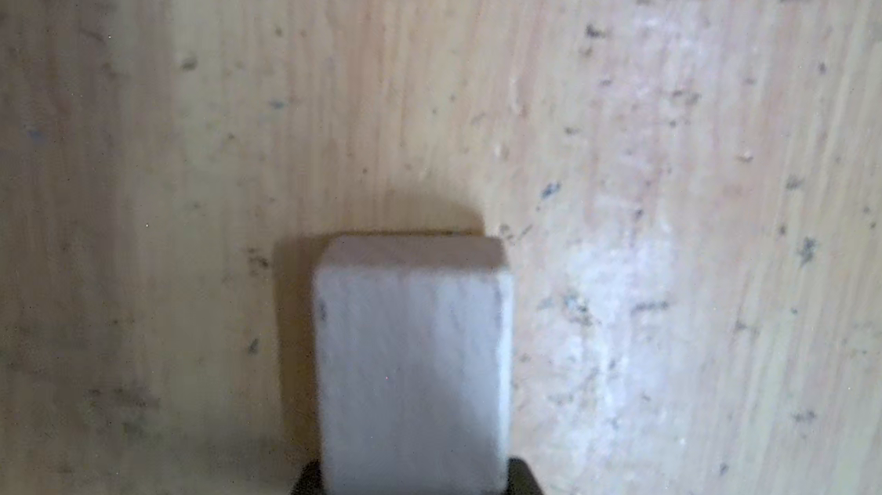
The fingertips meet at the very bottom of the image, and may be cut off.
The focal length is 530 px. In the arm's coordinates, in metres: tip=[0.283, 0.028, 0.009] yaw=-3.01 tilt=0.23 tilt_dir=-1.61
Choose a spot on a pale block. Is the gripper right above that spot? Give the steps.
Pale block: pixel (415, 359)
Spot straight below the gripper: (408, 489)
Gap right in the picture ≈ 0.000 m
Gap up in the picture ≈ 0.032 m
Picture right, in the arm's axes = (cos(yaw), sin(yaw)) = (cos(-3.01), sin(-3.01)) = (-0.991, -0.131)
Picture up, in the arm's axes = (-sin(yaw), cos(yaw)) = (0.131, -0.991)
Move = gap right × picture right + gap up × picture up = 0.000 × (-0.991, -0.131) + 0.032 × (0.131, -0.991) = (0.004, -0.032) m
Goal = tip + move = (0.283, 0.028) + (0.004, -0.032) = (0.287, -0.004) m
Distance to move = √(0.004² + (-0.032)²) = 0.032 m
Lined up (within 0.02 m)? 0.032 ≥ 0.02, so no
